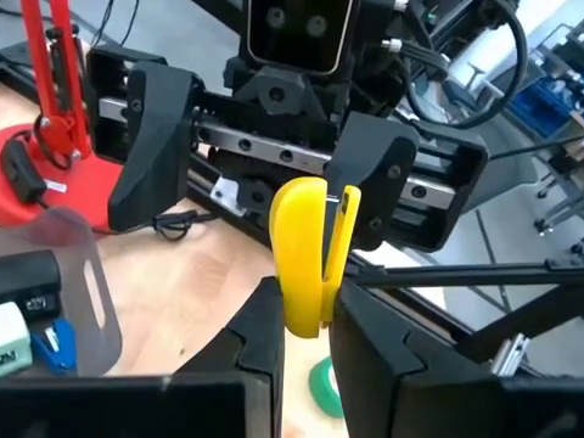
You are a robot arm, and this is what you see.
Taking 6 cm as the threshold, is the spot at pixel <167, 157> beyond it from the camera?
Yes.

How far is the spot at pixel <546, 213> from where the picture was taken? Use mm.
4482

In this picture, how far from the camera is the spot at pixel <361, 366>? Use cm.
7.6

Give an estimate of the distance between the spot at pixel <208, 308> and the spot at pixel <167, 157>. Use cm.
29.3

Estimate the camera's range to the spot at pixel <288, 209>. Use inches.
3.7

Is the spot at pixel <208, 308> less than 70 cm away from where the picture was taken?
Yes.

